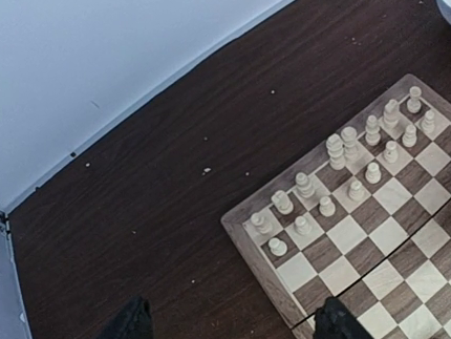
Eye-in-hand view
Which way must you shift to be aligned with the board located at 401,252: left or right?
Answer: right
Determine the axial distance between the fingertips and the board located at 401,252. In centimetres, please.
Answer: 16.1
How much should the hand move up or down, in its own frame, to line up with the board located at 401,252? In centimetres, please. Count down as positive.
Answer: 13.9
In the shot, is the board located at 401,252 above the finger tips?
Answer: yes
